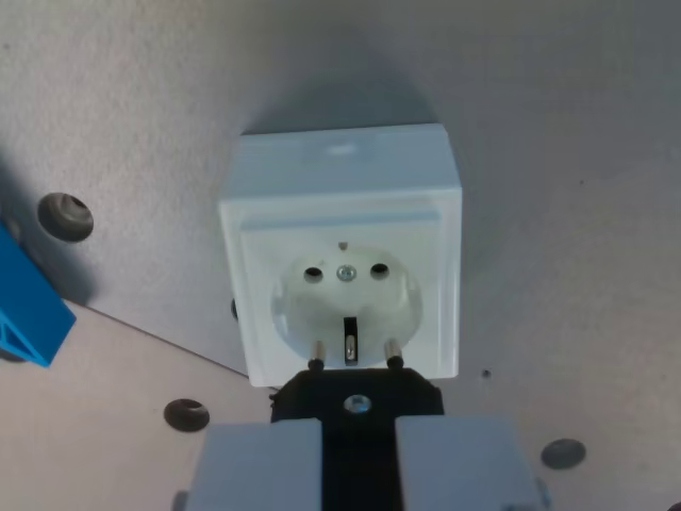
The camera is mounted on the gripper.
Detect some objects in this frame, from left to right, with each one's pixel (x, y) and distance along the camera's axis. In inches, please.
- blue plastic part: [34, 322]; 8.1 in
- white power socket: [322, 229]; 6.3 in

